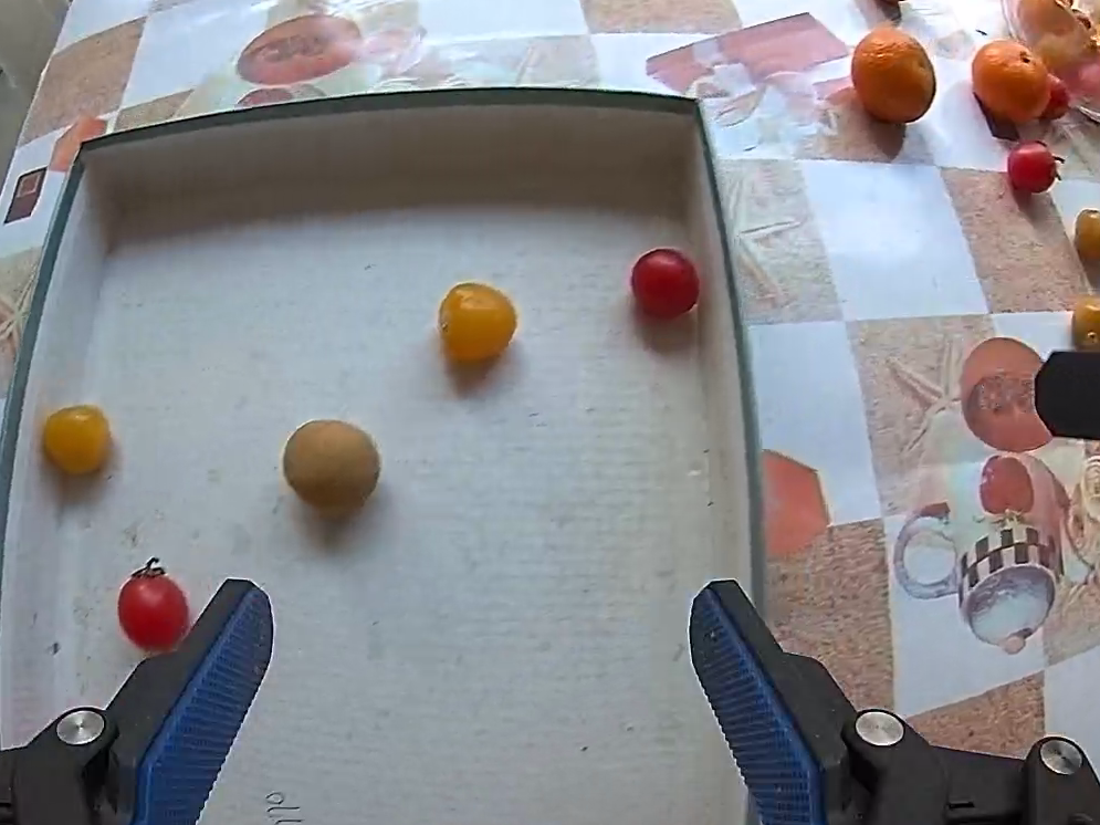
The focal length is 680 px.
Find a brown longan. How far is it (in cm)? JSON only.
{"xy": [332, 462], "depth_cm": 16.8}
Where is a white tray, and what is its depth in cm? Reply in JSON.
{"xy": [726, 361], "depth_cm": 16.9}
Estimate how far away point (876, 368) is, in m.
0.190
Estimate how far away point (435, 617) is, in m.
0.175
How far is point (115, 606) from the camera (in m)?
0.182
